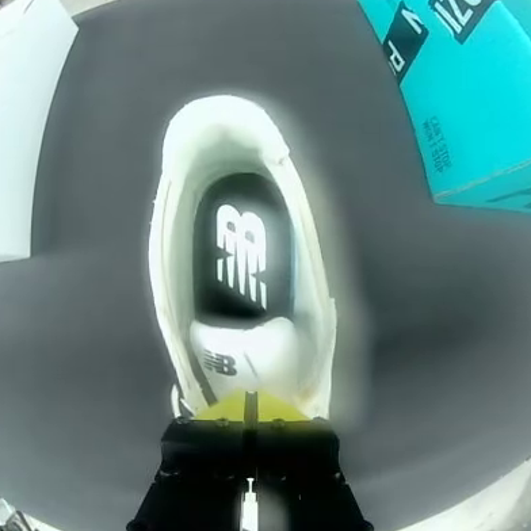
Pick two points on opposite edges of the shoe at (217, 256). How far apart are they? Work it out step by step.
True size ≈ 7.8 cm
Opposite edges: (149, 256), (321, 256)
Size in the image = 321 - 149 = 172 px
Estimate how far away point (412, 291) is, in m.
0.211
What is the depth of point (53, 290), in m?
0.201
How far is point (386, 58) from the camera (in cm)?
20.2
